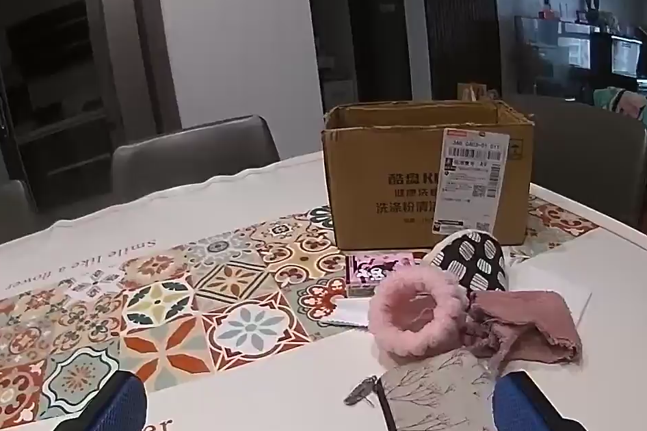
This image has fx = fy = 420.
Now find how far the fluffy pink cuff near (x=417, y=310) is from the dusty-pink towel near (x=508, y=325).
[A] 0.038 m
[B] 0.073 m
[B]
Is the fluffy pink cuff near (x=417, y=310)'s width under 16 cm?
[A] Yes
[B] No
[A]
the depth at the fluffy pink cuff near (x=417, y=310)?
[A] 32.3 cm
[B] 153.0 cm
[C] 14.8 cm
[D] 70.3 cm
[A]
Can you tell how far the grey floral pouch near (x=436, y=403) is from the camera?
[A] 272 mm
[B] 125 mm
[A]
